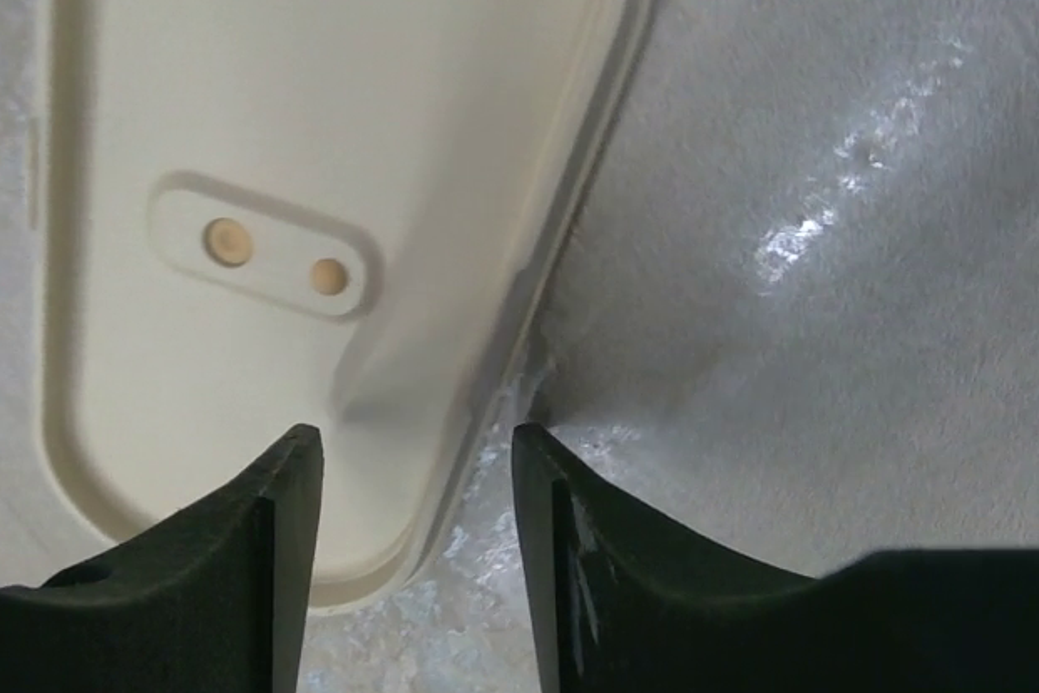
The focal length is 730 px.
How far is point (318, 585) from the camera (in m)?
0.182
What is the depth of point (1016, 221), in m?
0.119
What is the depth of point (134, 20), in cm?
13.4
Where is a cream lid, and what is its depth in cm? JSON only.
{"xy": [208, 92], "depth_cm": 13.5}
